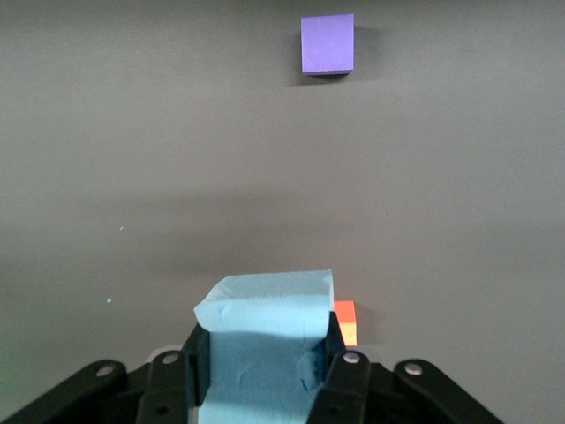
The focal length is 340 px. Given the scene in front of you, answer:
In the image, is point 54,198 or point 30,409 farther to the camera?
point 54,198

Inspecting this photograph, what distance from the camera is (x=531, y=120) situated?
0.449m

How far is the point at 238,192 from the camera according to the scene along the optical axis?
20.75 inches

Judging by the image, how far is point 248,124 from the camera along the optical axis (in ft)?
1.623

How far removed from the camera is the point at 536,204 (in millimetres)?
480

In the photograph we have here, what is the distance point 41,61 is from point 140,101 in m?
0.159

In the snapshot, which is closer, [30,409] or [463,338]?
[30,409]

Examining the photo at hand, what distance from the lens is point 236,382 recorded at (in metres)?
0.136

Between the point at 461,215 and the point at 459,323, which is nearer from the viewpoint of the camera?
the point at 461,215

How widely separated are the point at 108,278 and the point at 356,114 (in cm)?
50.2

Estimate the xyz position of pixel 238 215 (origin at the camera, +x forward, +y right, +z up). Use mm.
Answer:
(538, -72, -3)

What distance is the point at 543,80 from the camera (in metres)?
0.434

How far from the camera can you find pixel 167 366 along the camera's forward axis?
11.2 cm

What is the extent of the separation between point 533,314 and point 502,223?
0.165 m

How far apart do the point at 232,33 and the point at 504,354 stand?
2.136 ft

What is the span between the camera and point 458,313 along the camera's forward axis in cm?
54.5

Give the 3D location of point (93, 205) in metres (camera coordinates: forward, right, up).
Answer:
(0.564, -0.319, 0.013)

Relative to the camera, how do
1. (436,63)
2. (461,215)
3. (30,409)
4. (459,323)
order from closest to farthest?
(30,409) → (436,63) → (461,215) → (459,323)

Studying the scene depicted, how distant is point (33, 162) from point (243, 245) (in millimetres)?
370

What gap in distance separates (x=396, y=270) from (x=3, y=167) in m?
0.666

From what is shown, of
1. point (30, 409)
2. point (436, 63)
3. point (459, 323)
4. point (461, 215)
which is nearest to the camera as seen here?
point (30, 409)

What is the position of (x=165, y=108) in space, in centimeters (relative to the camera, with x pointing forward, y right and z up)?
(50.2, -17.6, 15.5)

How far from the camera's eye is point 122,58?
1.599 ft
